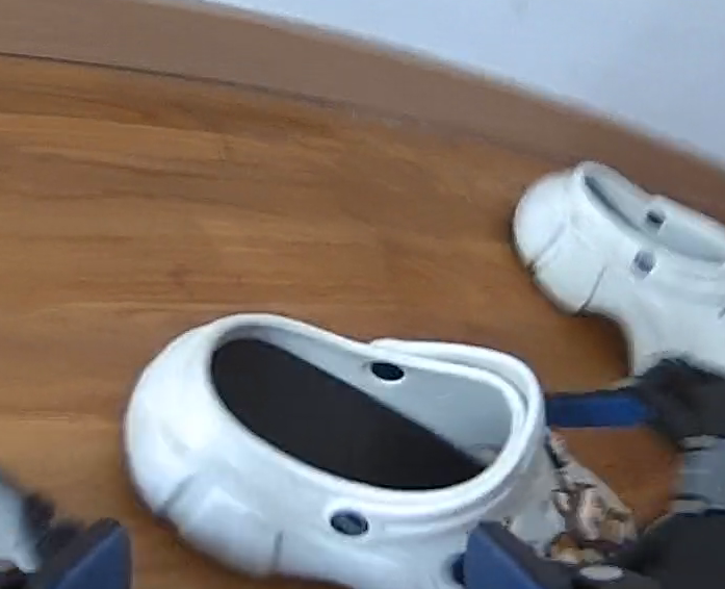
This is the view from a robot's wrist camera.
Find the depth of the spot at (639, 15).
61.8 centimetres or so.
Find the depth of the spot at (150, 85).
48.6 centimetres or so.
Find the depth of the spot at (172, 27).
46.8 centimetres or so.
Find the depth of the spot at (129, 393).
35.8 centimetres or so.
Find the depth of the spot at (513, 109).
64.3 centimetres or so.
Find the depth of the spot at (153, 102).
48.1 centimetres or so.
